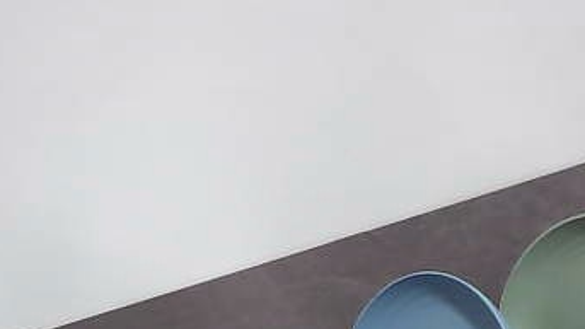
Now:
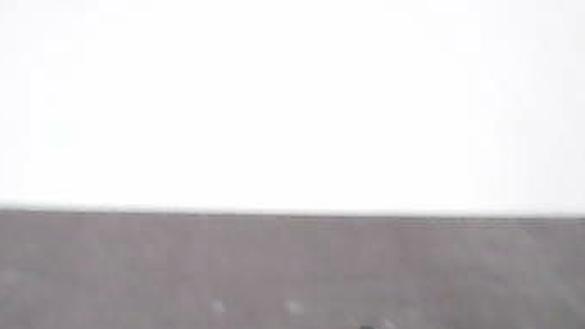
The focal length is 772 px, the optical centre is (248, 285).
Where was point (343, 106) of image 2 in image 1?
[80, 223]
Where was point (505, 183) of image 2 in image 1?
[243, 240]
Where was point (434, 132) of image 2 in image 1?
[168, 219]
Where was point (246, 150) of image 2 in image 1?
[5, 285]
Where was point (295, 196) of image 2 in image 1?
[65, 308]
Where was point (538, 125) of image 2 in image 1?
[252, 188]
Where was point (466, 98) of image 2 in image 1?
[185, 184]
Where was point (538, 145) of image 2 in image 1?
[259, 203]
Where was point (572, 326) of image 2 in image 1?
out of view
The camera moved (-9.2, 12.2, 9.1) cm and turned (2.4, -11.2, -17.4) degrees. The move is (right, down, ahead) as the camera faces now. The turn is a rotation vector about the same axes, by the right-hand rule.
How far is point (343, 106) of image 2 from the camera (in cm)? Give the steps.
Match in image 1: (80, 223)
Lens distortion: small
Without the rotation = (80, 223) rotated by (-2.4, 11.2, 17.4) degrees = (252, 232)
Disparity in y = 232 - 106 = 126 px
Pixels from centre = 232 - 285 = -53 px
Depth = (focal length * move down - pixels from centre * move ahead) / disparity = (772 * 12.2 - (-53) * 9.1) / 126 = (9418.4 - (-482.3)) / 126 = 9900.7 / 126 = 78.6 cm
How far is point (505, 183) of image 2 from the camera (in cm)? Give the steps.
Match in image 1: (243, 240)
Lens distortion: small
Without the rotation = (243, 240) rotated by (-2.4, 11.2, 17.4) degrees = (402, 295)
Disparity in y = 295 - 183 = 112 px
Pixels from centre = 295 - 285 = 10 px
Depth = (focal length * move down - pixels from centre * move ahead) / disparity = (772 * 12.2 - 10 * 9.1) / 112 = (9418.4 - 91) / 112 = 9327.4 / 112 = 83.3 cm
